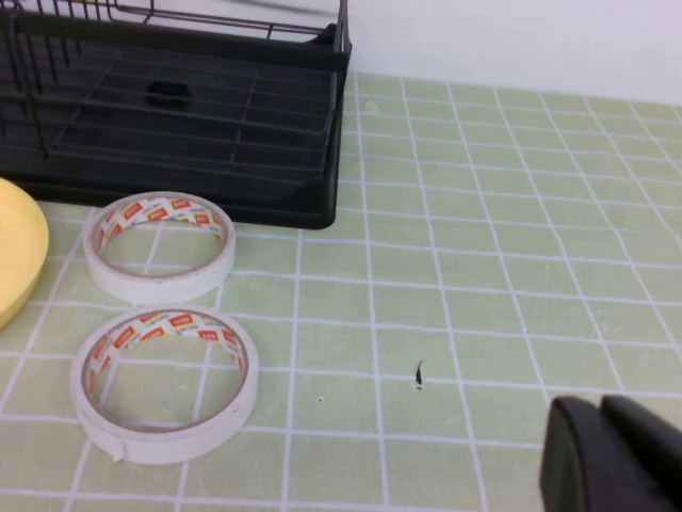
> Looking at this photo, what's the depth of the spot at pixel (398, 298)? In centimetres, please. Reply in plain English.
The depth of the spot at pixel (398, 298) is 42.1 centimetres.
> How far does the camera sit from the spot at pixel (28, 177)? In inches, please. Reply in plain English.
In camera coordinates, the spot at pixel (28, 177) has a depth of 17.7 inches.
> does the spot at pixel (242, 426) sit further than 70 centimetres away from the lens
no
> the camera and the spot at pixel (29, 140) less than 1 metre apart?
yes
